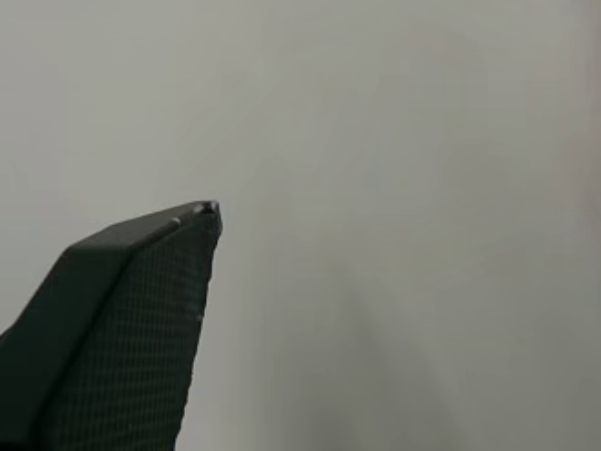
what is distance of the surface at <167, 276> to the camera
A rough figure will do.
9 centimeters
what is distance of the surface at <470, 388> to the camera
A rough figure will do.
16 centimeters
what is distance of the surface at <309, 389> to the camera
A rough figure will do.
16 centimeters
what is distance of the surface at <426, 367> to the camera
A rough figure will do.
16 centimeters
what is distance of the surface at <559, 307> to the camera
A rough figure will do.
16 centimeters
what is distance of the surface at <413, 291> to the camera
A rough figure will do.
17 centimeters
